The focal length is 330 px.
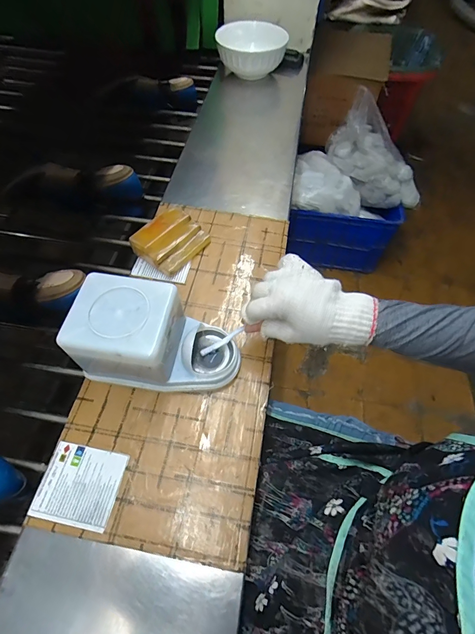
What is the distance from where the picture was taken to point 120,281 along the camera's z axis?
376 millimetres

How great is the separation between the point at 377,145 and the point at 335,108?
8.83 inches

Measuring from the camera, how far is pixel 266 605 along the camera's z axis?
1.104 feet

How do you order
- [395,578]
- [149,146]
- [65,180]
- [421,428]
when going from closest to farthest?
[395,578]
[65,180]
[149,146]
[421,428]

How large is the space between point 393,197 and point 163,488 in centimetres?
138.9

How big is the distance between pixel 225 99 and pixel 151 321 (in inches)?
29.42

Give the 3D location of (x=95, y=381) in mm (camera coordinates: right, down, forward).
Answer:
(-181, 82, 415)

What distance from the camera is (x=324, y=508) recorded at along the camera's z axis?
361mm

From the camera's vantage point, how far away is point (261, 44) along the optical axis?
85.6 cm

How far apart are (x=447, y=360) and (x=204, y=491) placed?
0.999 ft

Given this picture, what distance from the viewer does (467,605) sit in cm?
16.7

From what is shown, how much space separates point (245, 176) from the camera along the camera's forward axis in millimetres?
663

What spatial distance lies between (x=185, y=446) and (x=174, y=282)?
0.239 meters

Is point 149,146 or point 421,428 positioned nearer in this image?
point 149,146

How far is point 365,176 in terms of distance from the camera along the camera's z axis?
126.8cm

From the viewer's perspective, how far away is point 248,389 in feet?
1.378

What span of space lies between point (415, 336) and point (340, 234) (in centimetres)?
111.4

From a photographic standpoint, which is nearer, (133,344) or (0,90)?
(133,344)

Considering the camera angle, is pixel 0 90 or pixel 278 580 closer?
pixel 278 580

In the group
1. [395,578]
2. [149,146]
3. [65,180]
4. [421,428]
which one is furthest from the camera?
[421,428]

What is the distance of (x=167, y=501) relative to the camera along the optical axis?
0.353 m

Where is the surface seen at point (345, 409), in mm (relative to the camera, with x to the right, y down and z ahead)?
(385, 331, 1168)

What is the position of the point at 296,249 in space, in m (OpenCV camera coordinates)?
(0.267, -0.306, 1.476)
